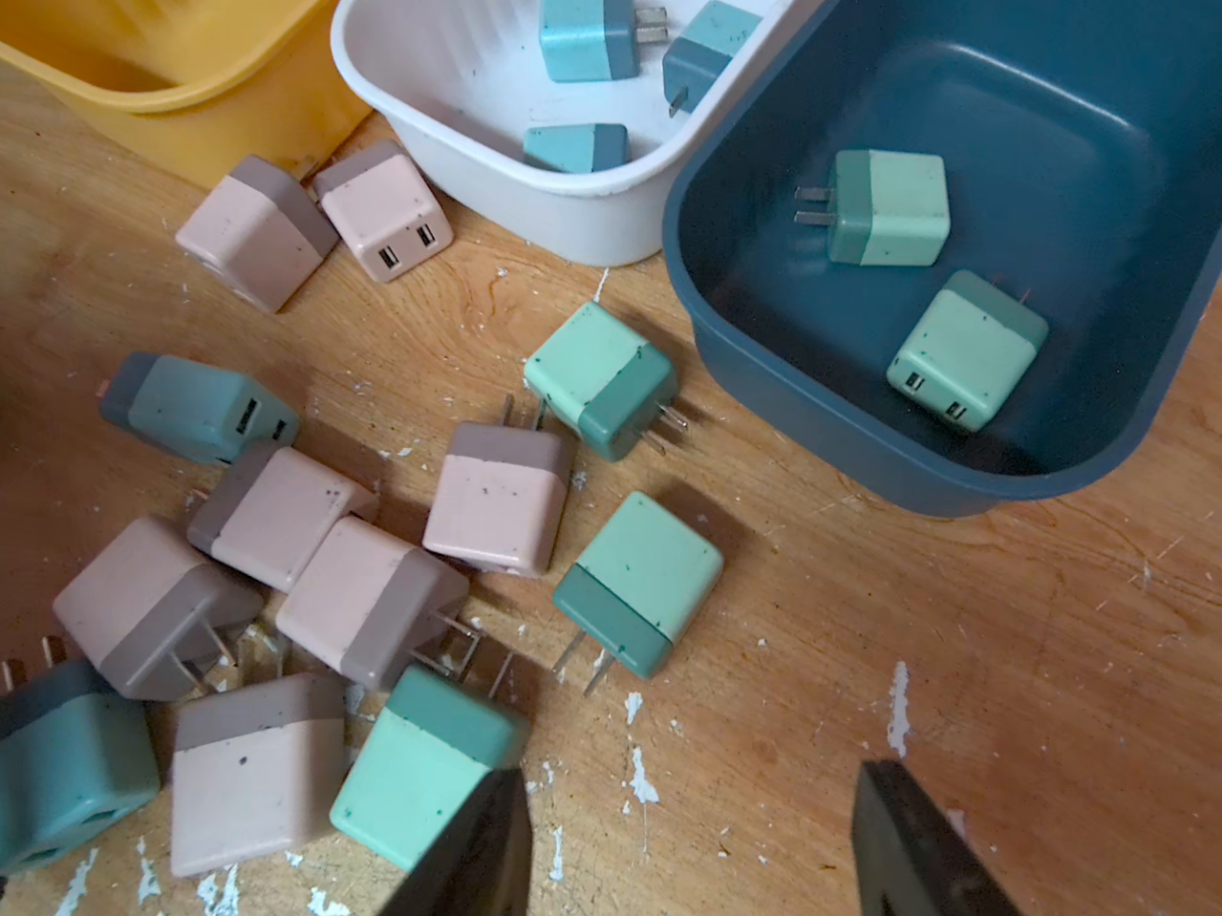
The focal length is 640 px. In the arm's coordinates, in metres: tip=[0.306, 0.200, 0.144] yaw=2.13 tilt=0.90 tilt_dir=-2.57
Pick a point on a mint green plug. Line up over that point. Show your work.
Mint green plug: at (975, 341)
Spot straight below the gripper: (696, 775)
Offset right in the image ≈ 0.101 m
Offset up in the image ≈ 0.137 m
Image right, in the arm's axes = (cos(yaw), sin(yaw)) = (cos(2.13), sin(2.13)) = (-0.531, 0.848)
Image up, in the arm's axes = (-sin(yaw), cos(yaw)) = (-0.848, -0.531)
Move = offset right × image right + offset up × image up = 0.101 × (-0.531, 0.848) + 0.137 × (-0.848, -0.531) = (-0.170, 0.013) m
Target = tip + move = (0.306, 0.200) + (-0.170, 0.013) = (0.136, 0.213) m
Distance to move = √((-0.170)² + 0.013²) = 0.170 m
Lined up already (within 0.02 m)? 0.170 ≥ 0.02, so no
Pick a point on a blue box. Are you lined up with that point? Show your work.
Blue box: at (1026, 47)
Spot straight below the gripper: (696, 775)
Offset right in the image ≈ 0.158 m
Offset up in the image ≈ 0.299 m
Image right, in the arm's axes = (cos(yaw), sin(yaw)) = (cos(2.13), sin(2.13)) = (-0.531, 0.848)
Image up, in the arm's axes = (-sin(yaw), cos(yaw)) = (-0.848, -0.531)
Move = offset right × image right + offset up × image up = 0.158 × (-0.531, 0.848) + 0.299 × (-0.848, -0.531) = (-0.337, -0.025) m
Target = tip + move = (0.306, 0.200) + (-0.337, -0.025) = (-0.031, 0.175) m
Distance to move = √((-0.337)² + (-0.025)²) = 0.338 m
Lined up (within 0.02 m)? 0.338 ≥ 0.02, so no
